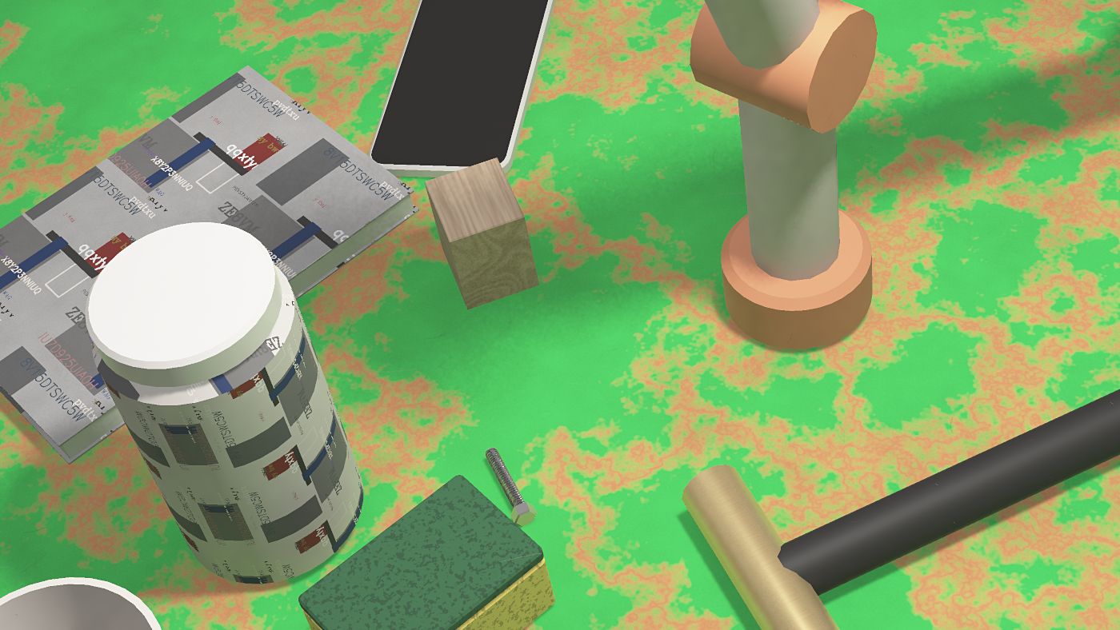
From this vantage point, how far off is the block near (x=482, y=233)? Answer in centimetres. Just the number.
87
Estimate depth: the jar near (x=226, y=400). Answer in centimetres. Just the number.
71
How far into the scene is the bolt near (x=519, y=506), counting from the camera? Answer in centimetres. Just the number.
81
